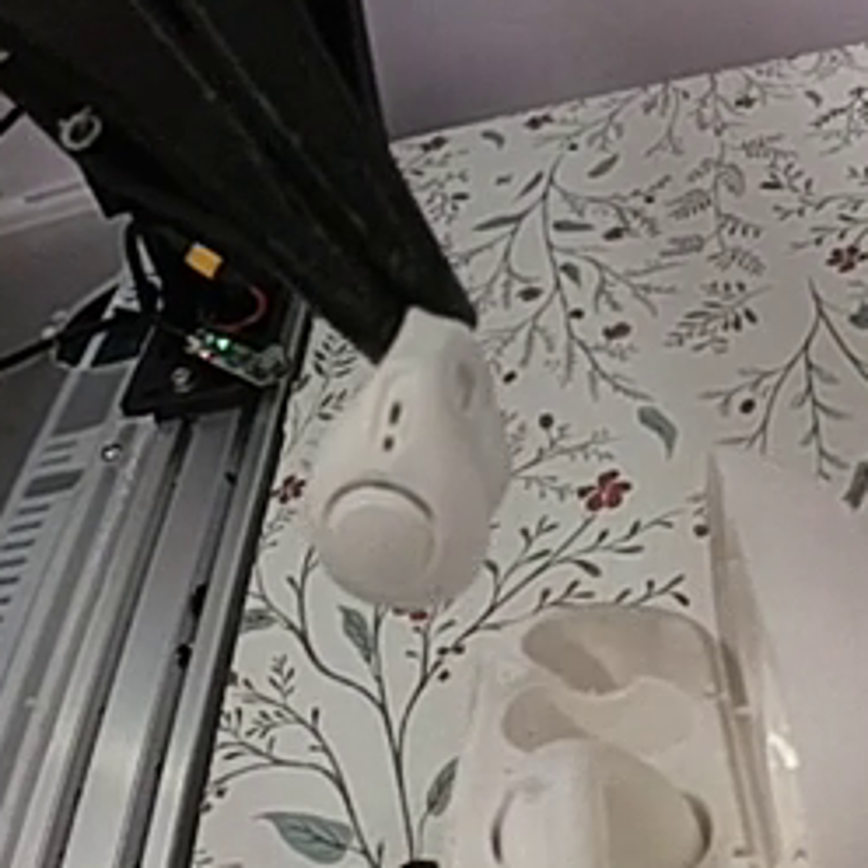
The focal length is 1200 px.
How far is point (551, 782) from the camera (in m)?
0.079
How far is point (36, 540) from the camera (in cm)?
45.8
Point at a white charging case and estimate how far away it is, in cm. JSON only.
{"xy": [813, 733], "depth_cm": 7.0}
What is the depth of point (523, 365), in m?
0.494
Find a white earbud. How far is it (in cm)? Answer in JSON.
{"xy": [411, 477], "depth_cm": 9.3}
